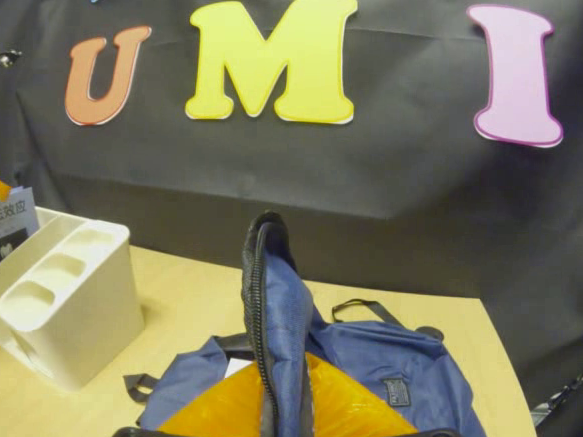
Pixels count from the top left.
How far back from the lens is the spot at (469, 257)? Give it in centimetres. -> Roughly 56.3 cm.
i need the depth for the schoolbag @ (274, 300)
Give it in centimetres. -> The schoolbag @ (274, 300) sits about 15.2 cm away.
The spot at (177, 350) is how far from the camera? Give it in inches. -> 16.7 in or so.
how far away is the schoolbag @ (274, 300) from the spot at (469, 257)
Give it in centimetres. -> It's about 54.9 cm.
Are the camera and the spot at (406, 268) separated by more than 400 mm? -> Yes.
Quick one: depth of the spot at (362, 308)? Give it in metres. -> I'd say 0.585 m.
